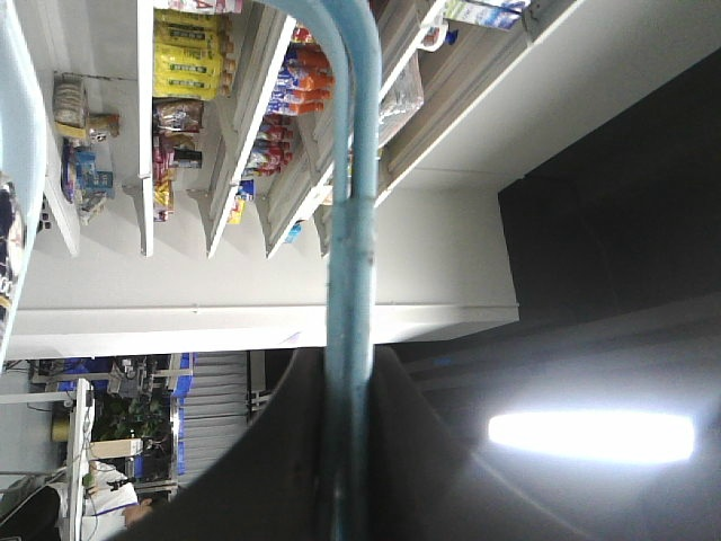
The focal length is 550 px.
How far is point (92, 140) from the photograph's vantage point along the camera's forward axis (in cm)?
205.6

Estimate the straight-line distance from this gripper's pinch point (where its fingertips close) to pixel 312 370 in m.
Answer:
0.020

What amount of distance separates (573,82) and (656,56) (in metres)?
0.305

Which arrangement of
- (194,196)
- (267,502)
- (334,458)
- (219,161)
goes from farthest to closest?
(194,196), (219,161), (334,458), (267,502)

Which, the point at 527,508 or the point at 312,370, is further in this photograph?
the point at 312,370

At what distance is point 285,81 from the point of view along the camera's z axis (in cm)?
154.1

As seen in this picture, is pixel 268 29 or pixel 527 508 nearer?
pixel 527 508

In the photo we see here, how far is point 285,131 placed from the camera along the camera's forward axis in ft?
6.667

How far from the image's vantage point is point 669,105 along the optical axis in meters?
2.532

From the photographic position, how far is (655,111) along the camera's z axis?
2588 mm

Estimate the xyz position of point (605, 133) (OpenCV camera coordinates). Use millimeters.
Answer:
(1307, -569, 2834)

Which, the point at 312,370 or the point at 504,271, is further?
the point at 504,271

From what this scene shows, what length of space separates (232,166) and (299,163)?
40.7cm

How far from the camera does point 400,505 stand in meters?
0.067

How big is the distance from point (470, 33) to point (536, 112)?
1.074m

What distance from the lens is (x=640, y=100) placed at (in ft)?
8.382

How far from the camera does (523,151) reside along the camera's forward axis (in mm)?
2955

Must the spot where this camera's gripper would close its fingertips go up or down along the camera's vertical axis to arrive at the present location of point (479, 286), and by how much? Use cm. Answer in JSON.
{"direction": "down", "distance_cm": 21.0}

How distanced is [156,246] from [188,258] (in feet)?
0.541

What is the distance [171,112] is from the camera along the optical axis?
1.923m

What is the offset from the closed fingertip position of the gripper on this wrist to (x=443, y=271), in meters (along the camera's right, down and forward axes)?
(0.557, 0.115, 3.099)

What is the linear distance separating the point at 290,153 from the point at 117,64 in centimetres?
63.2

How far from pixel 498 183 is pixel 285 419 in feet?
11.312

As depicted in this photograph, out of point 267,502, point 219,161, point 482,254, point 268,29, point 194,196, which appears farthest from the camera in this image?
point 482,254

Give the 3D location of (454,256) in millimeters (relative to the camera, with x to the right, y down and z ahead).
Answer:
(633, 61, 3274)

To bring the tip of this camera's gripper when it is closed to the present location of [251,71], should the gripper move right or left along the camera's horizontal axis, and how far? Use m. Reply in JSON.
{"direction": "left", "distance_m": 0.269}

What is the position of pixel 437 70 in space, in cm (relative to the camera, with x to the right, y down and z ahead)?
(28.7, -55.5, 176.4)
